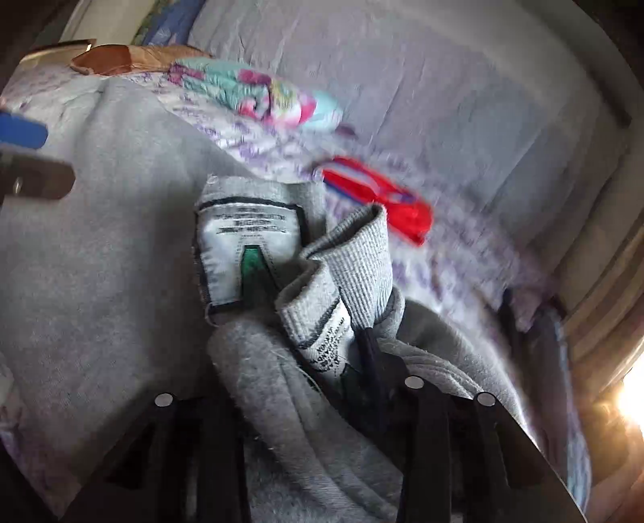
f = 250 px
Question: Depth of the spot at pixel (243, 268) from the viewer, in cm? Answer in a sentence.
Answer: In camera coordinates, the spot at pixel (243, 268) has a depth of 9.3cm.

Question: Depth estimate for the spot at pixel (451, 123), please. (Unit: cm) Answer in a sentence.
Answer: Looking through the camera, the spot at pixel (451, 123) is about 63.9cm away.

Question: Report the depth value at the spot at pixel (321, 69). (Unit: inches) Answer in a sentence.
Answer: Seen from the camera, the spot at pixel (321, 69) lies at a depth of 26.8in.

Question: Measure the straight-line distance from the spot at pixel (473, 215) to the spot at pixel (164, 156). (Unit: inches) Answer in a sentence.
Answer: Measured in 3D, the distance from the spot at pixel (473, 215) to the spot at pixel (164, 156) is 32.8in.

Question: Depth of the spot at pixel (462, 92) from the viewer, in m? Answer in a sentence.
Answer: The estimated depth of the spot at pixel (462, 92) from the camera is 0.577m.

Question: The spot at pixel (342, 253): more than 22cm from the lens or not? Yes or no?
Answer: no

